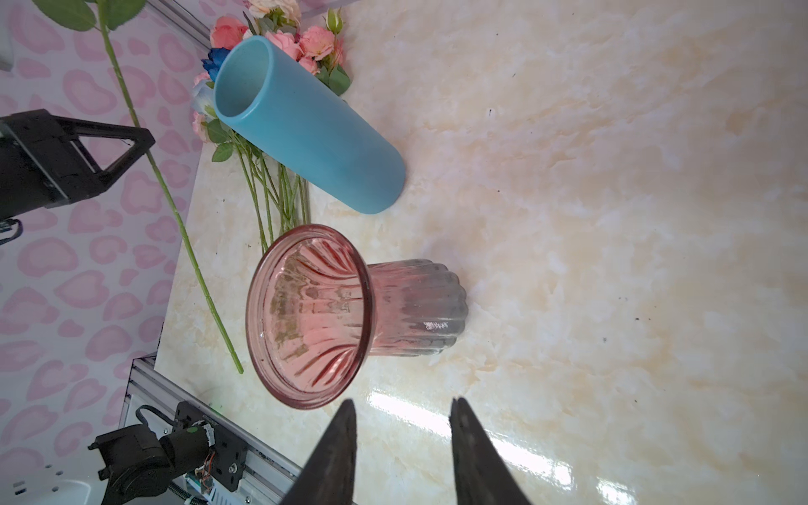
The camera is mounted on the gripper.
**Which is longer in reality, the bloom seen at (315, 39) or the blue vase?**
blue vase

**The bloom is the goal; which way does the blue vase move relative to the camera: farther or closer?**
farther

